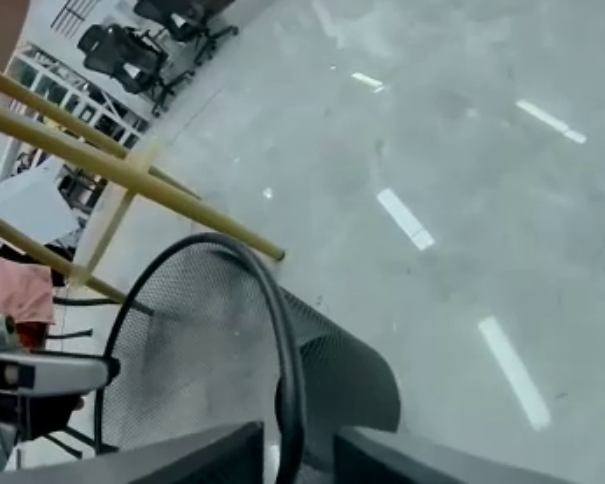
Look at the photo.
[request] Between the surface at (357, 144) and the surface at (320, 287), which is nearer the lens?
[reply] It's the surface at (320, 287).
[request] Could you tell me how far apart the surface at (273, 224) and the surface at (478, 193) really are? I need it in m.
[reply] About 0.39 m.
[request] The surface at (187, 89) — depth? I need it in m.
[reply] That's 2.29 m.
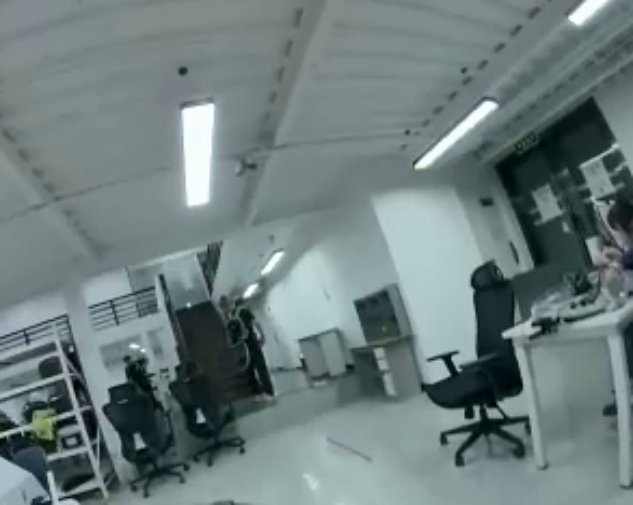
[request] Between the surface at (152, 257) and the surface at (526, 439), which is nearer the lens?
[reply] It's the surface at (526, 439).
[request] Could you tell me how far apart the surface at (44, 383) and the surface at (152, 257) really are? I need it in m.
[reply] About 1.86 m.
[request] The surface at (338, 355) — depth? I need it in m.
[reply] That's 4.67 m.
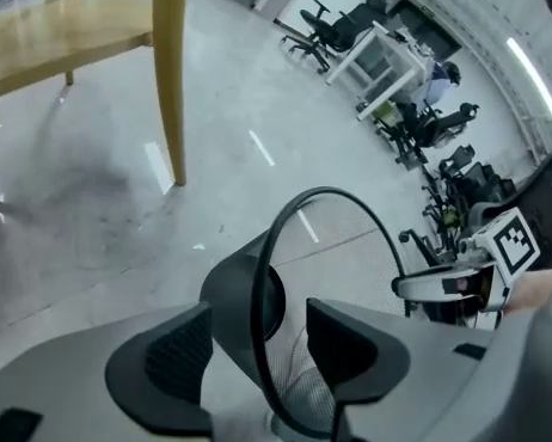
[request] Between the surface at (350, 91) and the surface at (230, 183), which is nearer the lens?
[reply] It's the surface at (230, 183).
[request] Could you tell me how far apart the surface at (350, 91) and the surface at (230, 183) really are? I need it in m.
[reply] About 2.50 m.
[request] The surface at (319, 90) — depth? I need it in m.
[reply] That's 1.21 m.
